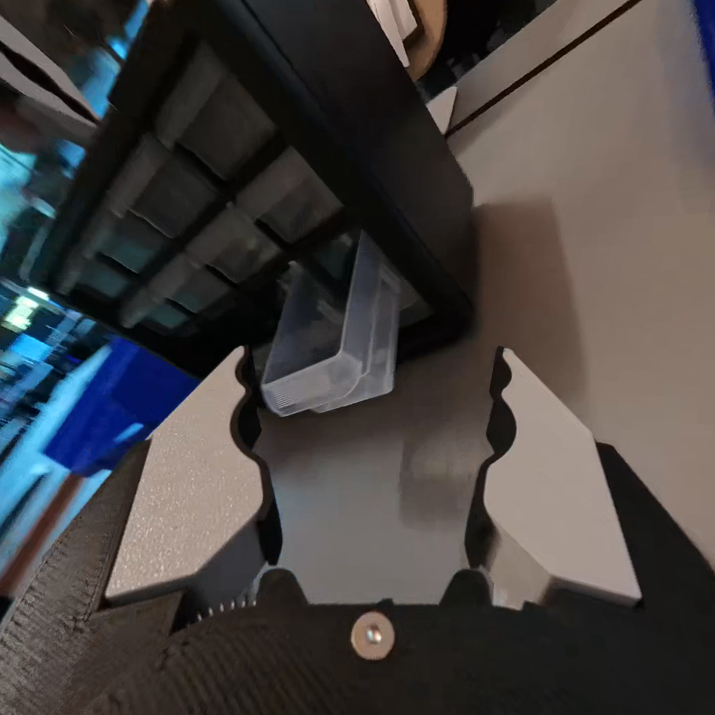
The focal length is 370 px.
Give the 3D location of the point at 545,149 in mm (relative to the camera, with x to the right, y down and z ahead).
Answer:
(161, -175, 318)

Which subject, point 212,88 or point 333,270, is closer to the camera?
point 212,88

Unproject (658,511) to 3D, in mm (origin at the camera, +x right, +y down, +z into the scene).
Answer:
(58, 30, 67)

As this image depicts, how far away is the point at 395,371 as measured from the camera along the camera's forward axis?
281 mm

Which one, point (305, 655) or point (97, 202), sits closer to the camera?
point (305, 655)

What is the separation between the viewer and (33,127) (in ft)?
0.94

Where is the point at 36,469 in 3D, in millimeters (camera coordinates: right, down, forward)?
(-794, 285, 949)

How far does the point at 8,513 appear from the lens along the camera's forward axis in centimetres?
84.0

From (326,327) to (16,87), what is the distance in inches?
10.18

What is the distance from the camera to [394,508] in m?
0.21

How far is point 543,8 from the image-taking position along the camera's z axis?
2.13 m

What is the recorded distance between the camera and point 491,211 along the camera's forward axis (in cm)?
32.0

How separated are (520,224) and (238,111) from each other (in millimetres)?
207

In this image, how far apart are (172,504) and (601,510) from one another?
82 millimetres

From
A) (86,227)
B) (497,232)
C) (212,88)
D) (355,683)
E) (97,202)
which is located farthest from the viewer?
(497,232)

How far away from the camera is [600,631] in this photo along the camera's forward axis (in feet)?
0.16

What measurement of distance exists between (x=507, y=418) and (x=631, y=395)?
0.355 ft

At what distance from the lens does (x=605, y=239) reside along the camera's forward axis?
0.22 metres

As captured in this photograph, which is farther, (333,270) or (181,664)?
(333,270)

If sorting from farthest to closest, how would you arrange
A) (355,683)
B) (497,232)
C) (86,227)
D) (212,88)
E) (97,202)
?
(497,232), (86,227), (97,202), (212,88), (355,683)

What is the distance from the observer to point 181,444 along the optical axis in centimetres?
8.6

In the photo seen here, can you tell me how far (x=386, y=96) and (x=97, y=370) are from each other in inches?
25.14
